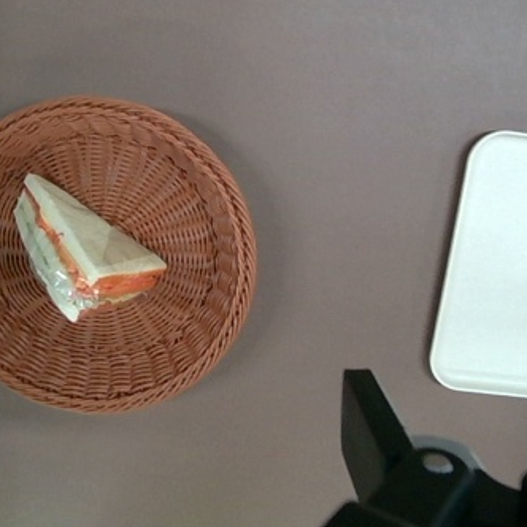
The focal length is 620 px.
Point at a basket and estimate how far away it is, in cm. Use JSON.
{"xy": [205, 262], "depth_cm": 59.0}
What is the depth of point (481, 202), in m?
0.60
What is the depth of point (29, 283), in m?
0.59
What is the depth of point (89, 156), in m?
0.57
